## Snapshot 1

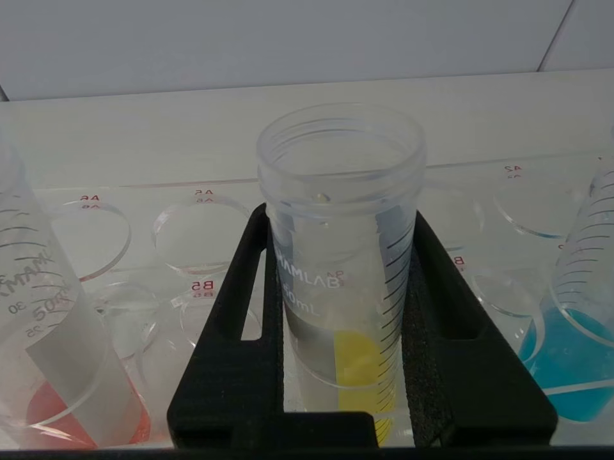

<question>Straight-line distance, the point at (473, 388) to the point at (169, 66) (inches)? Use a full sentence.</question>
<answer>Measured point to point, the point at (473, 388) and the point at (169, 66) are 14 inches apart.</answer>
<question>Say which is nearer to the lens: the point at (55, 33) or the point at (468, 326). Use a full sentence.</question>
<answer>Of the point at (468, 326) and the point at (55, 33), the one nearer the lens is the point at (468, 326).</answer>
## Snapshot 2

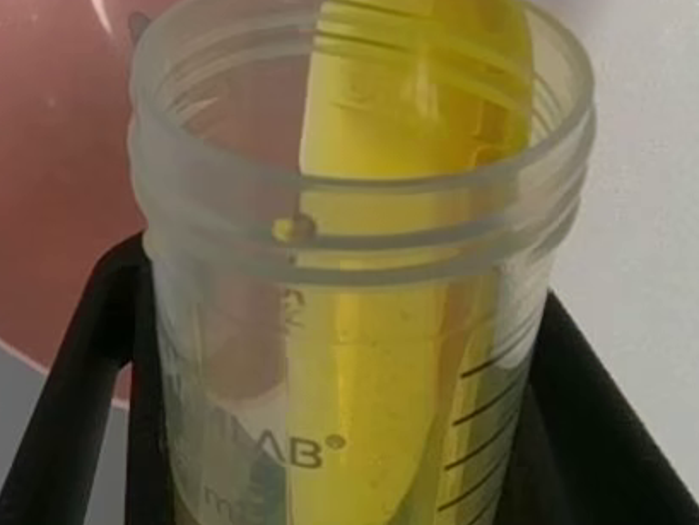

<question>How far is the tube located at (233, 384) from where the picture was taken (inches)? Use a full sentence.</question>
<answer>The distance between the camera and the tube located at (233, 384) comes out to 4 inches.</answer>
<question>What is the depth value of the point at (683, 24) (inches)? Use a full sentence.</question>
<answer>By my estimate, the point at (683, 24) is 9 inches from the camera.</answer>
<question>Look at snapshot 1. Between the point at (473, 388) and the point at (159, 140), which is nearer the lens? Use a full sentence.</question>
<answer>Of the point at (159, 140) and the point at (473, 388), the camera is closer to the point at (473, 388).</answer>
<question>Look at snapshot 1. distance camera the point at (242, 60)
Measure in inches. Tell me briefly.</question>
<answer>The point at (242, 60) sits 14 inches from the camera.</answer>
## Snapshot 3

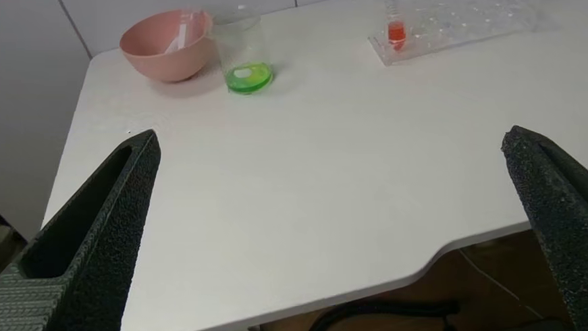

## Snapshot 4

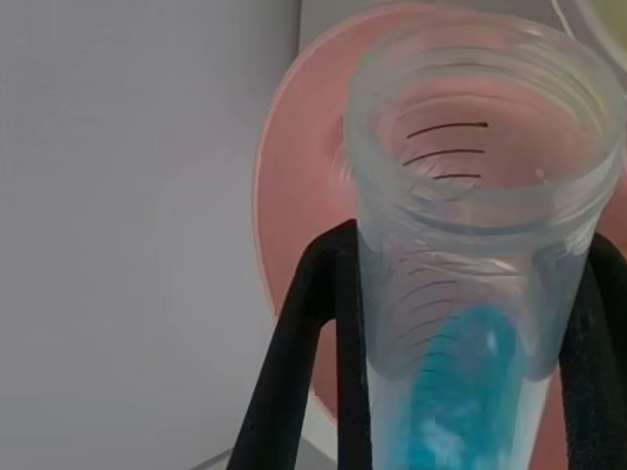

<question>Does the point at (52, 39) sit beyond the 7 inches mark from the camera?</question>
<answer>yes</answer>
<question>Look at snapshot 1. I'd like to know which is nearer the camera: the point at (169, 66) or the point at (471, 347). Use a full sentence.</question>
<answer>Comparing how far the point at (169, 66) and the point at (471, 347) are from the camera, the nearer is the point at (471, 347).</answer>
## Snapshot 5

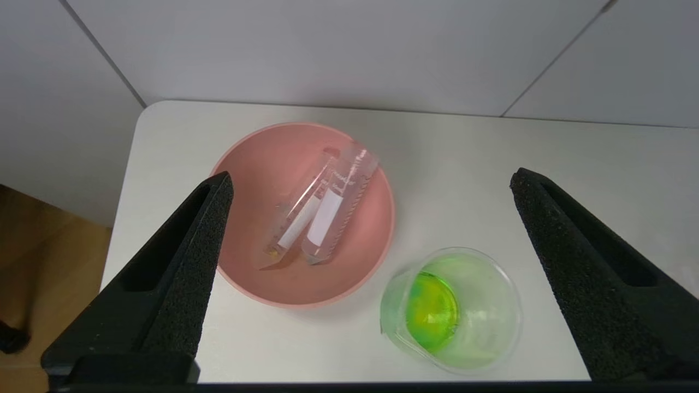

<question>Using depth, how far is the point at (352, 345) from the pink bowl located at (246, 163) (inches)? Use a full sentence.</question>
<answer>The segment joining the point at (352, 345) and the pink bowl located at (246, 163) has a length of 7 inches.</answer>
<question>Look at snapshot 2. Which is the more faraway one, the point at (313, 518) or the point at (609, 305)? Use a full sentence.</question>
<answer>Of the point at (313, 518) and the point at (609, 305), the camera is farther from the point at (609, 305).</answer>
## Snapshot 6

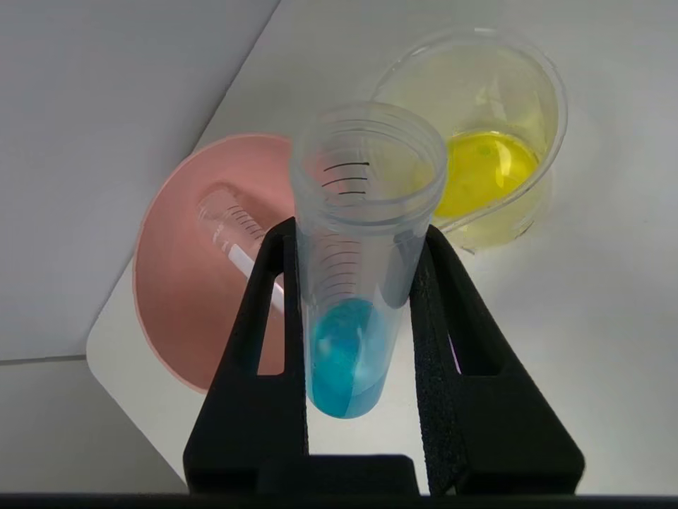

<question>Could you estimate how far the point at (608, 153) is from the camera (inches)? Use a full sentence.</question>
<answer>Relative to the camera, the point at (608, 153) sits at a depth of 11 inches.</answer>
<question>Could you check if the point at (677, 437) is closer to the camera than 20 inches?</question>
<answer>yes</answer>
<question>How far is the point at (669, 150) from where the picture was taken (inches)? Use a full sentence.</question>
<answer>Looking through the camera, the point at (669, 150) is about 10 inches away.</answer>
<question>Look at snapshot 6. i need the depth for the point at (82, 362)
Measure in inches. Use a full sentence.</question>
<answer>The estimated depth of the point at (82, 362) from the camera is 16 inches.</answer>
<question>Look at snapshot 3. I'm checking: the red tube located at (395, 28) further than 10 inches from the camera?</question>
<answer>yes</answer>
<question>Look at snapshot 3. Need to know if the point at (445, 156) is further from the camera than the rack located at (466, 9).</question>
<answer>no</answer>
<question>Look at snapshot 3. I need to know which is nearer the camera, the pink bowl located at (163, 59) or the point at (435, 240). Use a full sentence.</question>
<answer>Between the pink bowl located at (163, 59) and the point at (435, 240), the one more in the foreground is the point at (435, 240).</answer>
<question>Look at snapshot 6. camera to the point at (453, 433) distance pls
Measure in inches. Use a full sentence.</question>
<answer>The z-distance from the camera to the point at (453, 433) is 3 inches.</answer>
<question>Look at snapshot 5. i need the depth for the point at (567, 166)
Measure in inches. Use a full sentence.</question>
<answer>The camera is separated from the point at (567, 166) by 16 inches.</answer>
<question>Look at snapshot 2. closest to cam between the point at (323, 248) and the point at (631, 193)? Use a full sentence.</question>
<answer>Of the point at (323, 248) and the point at (631, 193), the shallower in depth is the point at (323, 248).</answer>
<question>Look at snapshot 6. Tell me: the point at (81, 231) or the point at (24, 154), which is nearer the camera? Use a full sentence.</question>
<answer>The nearer to the camera, of the point at (81, 231) and the point at (24, 154), is the point at (24, 154).</answer>
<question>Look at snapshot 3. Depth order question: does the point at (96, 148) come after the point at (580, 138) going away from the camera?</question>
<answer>yes</answer>
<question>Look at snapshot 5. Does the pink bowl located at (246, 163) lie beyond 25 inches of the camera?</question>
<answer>no</answer>
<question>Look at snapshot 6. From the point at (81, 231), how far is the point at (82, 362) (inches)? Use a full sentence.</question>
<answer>The estimated distance from the point at (82, 362) to the point at (81, 231) is 6 inches.</answer>
